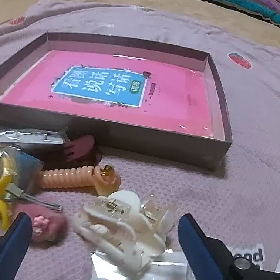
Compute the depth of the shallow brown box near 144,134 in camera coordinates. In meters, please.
I'd say 0.210 meters.

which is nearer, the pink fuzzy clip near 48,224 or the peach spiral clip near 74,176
The pink fuzzy clip is nearer the lens.

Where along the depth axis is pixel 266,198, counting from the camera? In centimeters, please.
Estimated at 21.0 centimeters.

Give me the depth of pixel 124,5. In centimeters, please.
63.2 centimeters or so.

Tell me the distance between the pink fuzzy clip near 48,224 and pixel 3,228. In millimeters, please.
I get 42 millimeters.

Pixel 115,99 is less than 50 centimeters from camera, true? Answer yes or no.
Yes.

